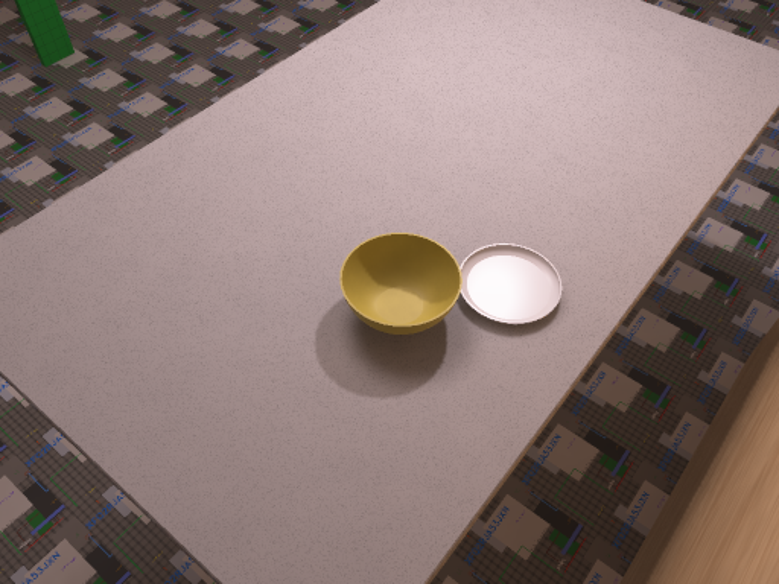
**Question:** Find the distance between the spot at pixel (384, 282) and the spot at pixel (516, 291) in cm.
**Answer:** 20.0 cm

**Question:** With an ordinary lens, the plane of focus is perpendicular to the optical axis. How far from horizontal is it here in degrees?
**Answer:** 39°

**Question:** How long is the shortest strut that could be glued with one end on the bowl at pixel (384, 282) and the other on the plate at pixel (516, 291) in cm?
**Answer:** 2.5 cm

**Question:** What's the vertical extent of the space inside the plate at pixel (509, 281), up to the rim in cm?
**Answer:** 1.1 cm

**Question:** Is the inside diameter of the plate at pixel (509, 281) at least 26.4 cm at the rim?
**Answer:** no

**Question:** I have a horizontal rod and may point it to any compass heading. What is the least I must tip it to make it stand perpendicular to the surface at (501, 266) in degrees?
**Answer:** 90°

